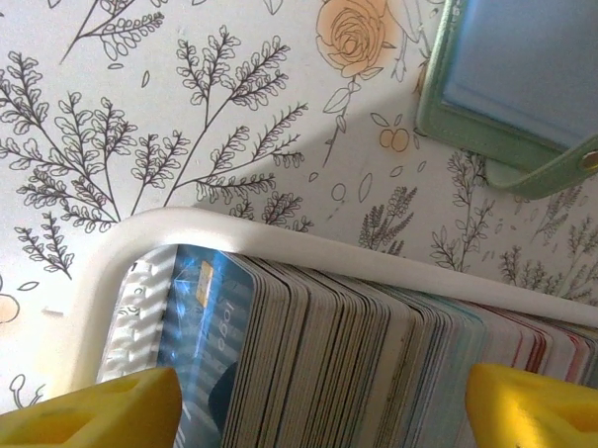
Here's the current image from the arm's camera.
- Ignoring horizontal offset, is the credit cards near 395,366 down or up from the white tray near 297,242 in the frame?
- down
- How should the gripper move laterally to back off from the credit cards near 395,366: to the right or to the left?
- left
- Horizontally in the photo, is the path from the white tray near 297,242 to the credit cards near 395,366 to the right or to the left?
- right
